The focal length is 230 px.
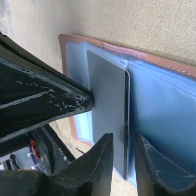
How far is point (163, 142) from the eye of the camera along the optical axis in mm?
121

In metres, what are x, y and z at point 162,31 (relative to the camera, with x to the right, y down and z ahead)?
(0.032, -0.033, 0.109)

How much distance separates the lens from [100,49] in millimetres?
153

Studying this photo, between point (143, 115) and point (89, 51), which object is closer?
point (143, 115)

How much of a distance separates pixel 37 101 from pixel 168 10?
107 mm

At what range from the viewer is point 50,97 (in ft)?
0.545

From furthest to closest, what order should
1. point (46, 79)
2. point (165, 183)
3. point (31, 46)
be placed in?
point (31, 46), point (46, 79), point (165, 183)

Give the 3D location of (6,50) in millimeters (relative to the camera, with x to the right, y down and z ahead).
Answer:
(-56, -29, 146)

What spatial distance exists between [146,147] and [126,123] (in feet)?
0.116

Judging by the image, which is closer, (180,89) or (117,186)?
(180,89)

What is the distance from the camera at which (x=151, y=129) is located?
0.127m

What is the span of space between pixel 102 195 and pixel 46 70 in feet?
0.339

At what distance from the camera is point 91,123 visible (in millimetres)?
197

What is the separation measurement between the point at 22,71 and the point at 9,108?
3.1cm

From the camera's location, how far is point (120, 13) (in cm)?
13.1

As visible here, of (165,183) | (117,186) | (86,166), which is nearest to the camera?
(165,183)

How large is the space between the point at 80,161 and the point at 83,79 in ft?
0.323

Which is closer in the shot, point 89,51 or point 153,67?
point 153,67

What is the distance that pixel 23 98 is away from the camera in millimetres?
157

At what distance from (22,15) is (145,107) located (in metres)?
0.223

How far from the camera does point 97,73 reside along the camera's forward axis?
16.2 centimetres

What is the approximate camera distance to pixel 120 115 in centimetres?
14.7

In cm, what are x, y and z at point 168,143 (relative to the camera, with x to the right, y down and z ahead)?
(3.8, 2.5, 11.8)
